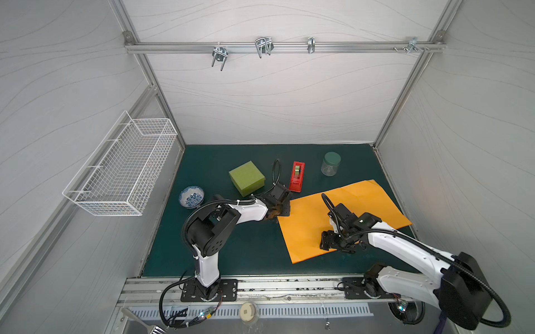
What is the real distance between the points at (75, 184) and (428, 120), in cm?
129.6
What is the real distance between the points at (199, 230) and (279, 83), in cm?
75.5
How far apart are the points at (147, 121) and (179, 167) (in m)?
0.421
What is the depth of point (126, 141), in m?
0.749
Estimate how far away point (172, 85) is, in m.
0.982
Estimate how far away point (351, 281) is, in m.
0.766
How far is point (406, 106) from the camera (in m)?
1.030
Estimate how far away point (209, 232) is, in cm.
49.3
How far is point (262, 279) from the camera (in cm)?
78.1
